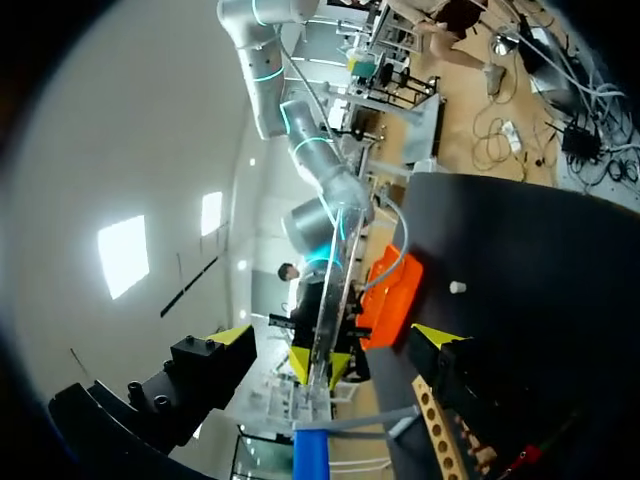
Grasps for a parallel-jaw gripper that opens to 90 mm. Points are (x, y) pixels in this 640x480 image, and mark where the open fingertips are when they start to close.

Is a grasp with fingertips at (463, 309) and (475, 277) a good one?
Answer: No

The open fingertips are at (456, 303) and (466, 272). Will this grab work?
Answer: Yes

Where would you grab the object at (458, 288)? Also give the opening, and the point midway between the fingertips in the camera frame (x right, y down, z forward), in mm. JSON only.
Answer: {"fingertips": [[459, 299], [462, 277]], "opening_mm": 42, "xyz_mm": [243, 71, 339]}

